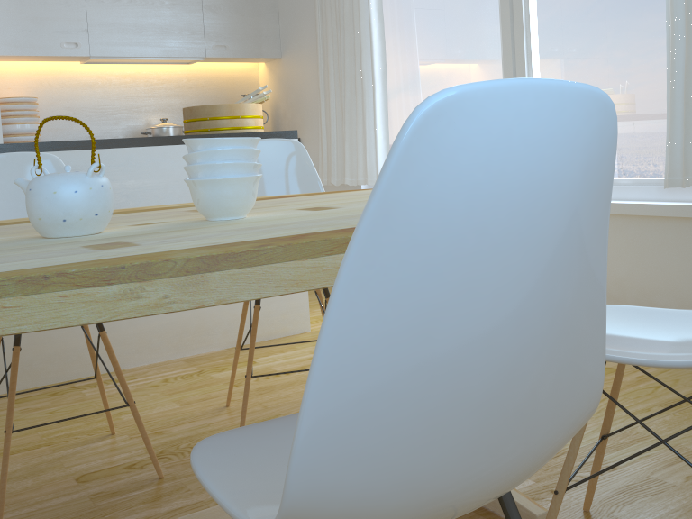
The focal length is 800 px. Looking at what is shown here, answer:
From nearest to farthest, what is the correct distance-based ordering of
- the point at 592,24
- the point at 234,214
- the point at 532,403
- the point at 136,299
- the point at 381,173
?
1. the point at 381,173
2. the point at 532,403
3. the point at 136,299
4. the point at 234,214
5. the point at 592,24

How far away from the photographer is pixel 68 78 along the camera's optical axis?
212 inches

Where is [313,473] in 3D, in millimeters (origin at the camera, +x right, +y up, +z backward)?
(-30, -192, -738)

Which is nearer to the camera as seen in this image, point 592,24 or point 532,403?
point 532,403

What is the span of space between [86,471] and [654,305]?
2339mm

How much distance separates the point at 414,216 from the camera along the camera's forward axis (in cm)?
68

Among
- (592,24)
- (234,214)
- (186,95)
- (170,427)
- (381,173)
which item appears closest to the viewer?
(381,173)

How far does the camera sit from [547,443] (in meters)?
0.90

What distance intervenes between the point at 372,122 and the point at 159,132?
1.60m

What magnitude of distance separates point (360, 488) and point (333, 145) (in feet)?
14.7

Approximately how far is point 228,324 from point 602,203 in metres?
2.88

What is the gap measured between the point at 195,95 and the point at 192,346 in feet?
9.56

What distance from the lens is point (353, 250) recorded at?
2.23 ft

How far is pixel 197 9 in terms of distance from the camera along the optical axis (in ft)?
17.8

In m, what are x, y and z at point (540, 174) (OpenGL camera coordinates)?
(0.18, 0.08, -0.73)

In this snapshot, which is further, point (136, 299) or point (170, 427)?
point (170, 427)

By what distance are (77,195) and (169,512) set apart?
96 cm

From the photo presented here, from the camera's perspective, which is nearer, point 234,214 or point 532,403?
point 532,403

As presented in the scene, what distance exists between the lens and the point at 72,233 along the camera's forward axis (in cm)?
136

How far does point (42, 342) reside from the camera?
124 inches

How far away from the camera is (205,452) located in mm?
1030

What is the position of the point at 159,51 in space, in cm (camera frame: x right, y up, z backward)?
(-127, 141, -531)

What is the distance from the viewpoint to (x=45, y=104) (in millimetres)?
5319
